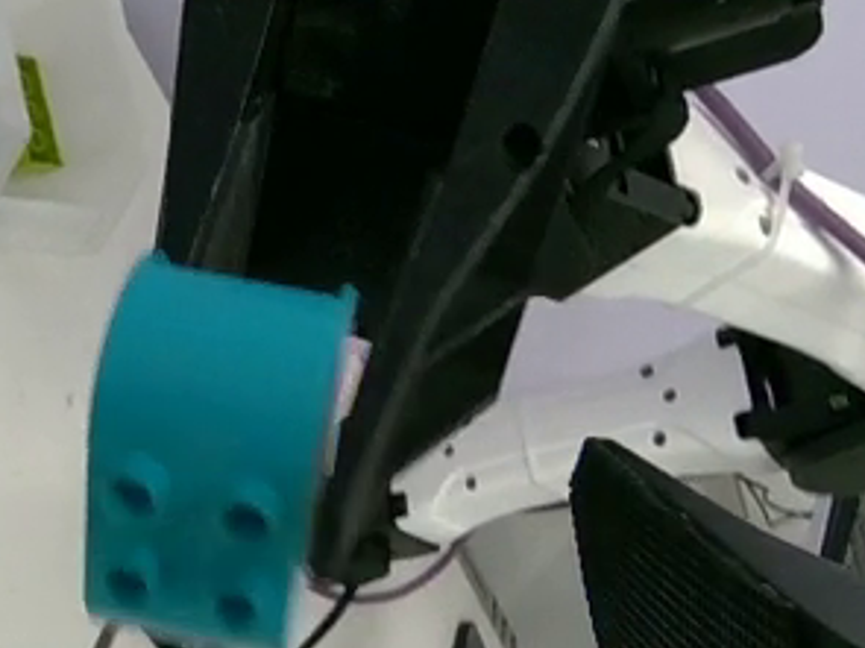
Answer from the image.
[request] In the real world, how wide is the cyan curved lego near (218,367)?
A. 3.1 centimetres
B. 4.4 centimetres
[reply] A
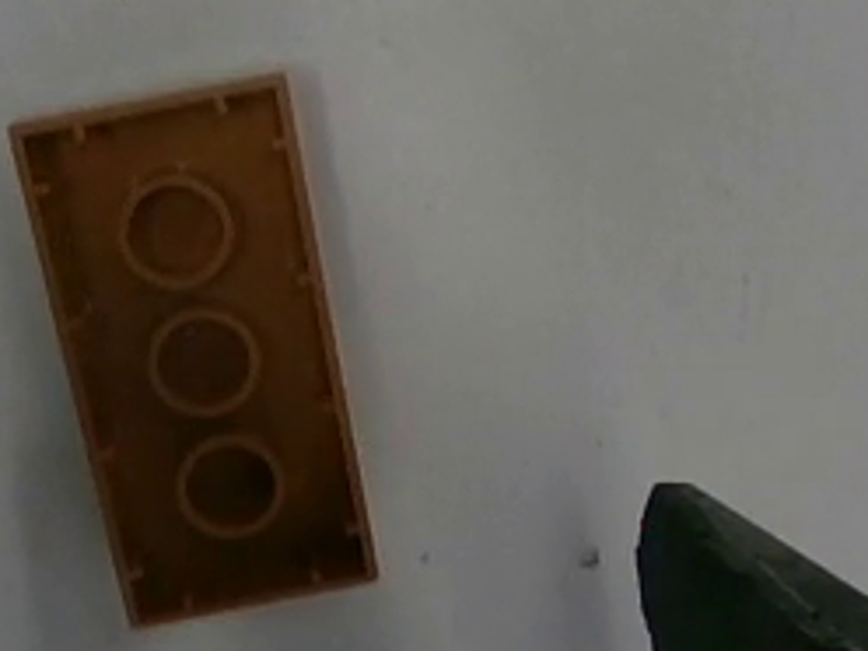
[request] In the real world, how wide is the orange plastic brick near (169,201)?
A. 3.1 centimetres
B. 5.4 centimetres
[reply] A
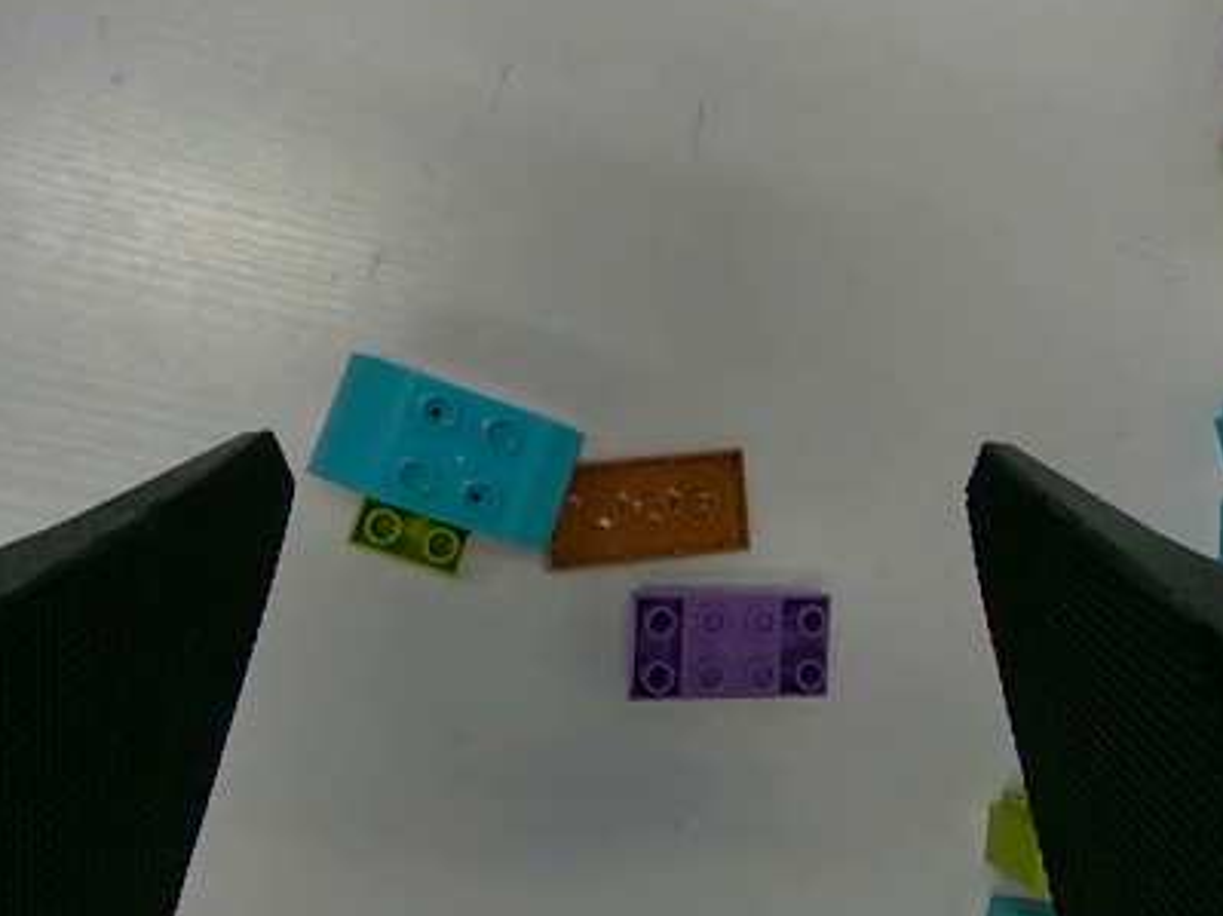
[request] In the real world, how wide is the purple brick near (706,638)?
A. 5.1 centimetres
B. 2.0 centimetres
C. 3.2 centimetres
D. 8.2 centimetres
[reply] C
